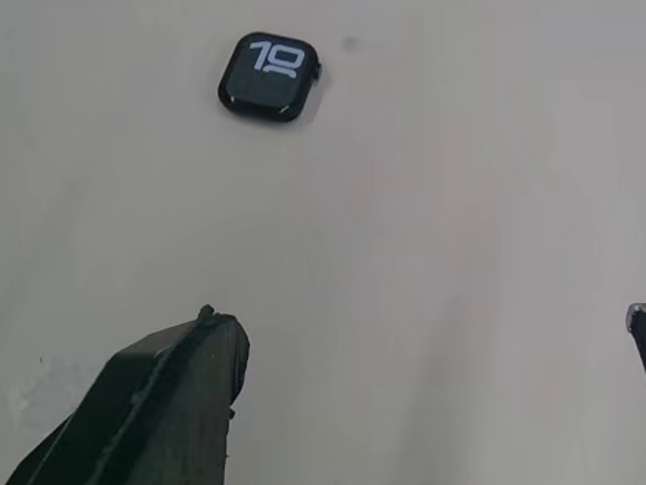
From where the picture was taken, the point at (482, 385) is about 18.5cm away.
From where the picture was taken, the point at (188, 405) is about 7.3cm away.
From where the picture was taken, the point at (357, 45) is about 25.2cm away.
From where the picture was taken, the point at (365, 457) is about 17.6cm away.
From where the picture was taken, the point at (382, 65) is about 24.7cm away.
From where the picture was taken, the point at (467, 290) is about 20.1cm away.
